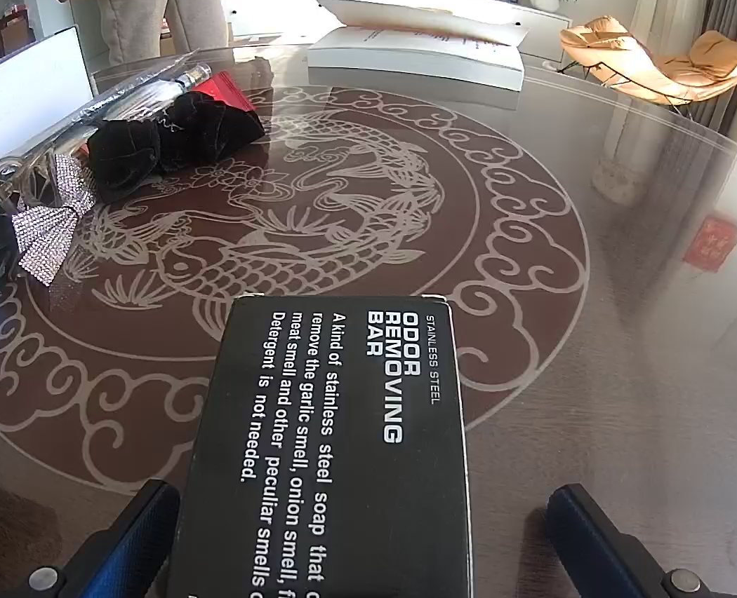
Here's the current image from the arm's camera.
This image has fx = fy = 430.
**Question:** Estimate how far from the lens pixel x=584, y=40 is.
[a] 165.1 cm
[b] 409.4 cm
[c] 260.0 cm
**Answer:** [a] 165.1 cm

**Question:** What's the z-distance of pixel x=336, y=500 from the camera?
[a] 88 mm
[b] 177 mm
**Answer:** [a] 88 mm

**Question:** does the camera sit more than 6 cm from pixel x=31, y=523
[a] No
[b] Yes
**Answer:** [b] Yes

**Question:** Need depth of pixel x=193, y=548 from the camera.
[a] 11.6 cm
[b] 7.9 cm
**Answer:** [b] 7.9 cm

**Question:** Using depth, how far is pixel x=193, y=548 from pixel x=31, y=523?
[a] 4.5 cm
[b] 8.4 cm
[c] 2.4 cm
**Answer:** [b] 8.4 cm

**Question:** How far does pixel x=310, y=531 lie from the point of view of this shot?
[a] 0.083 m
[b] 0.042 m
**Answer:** [a] 0.083 m

